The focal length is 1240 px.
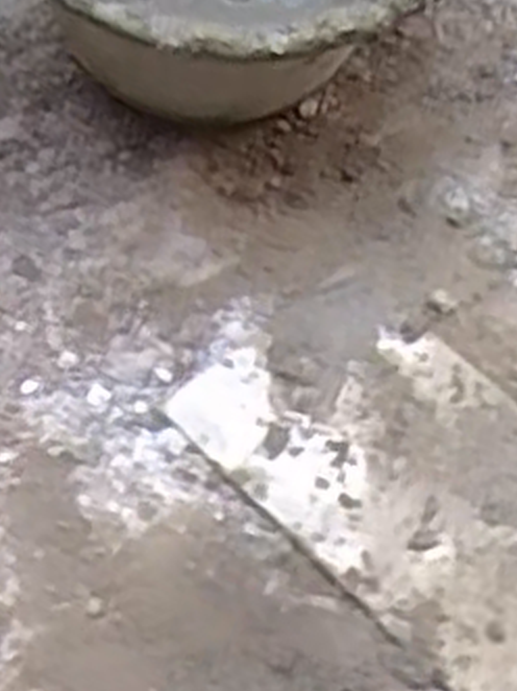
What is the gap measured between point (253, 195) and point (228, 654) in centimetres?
27.4

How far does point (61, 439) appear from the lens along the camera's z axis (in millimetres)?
699

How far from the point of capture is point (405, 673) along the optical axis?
64.5 centimetres

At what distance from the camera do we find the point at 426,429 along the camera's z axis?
696mm

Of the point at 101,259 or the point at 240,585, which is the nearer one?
the point at 240,585

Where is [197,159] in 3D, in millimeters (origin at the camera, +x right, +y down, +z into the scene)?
(-38, -115, 764)

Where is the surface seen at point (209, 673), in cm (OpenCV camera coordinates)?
(-2.5, 16.4, 64.4)

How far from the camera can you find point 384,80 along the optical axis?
796 millimetres

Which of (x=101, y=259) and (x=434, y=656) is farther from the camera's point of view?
(x=101, y=259)

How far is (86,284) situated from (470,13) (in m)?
0.317

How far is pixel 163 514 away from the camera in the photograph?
2.223ft

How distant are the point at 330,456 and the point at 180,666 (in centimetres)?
13.6

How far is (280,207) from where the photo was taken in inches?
30.01

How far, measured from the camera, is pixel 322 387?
0.706 m

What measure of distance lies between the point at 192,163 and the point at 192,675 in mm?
303

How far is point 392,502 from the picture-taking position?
680 mm

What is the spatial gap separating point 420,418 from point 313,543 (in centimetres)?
9.2

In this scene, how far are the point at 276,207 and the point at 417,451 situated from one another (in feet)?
0.579

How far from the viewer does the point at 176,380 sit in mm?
713

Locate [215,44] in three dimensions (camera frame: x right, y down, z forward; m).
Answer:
(-0.020, -0.140, 0.568)
